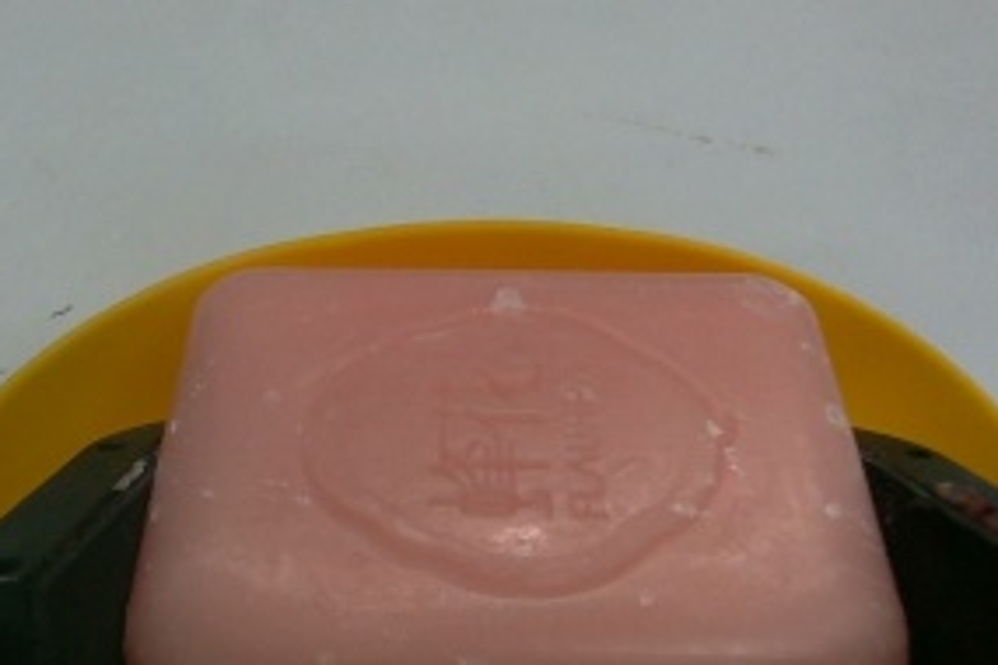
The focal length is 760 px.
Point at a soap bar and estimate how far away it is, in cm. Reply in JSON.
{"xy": [513, 505], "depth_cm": 6.8}
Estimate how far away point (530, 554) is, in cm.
6.5
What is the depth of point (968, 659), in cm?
6.8
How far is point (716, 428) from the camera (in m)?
0.072
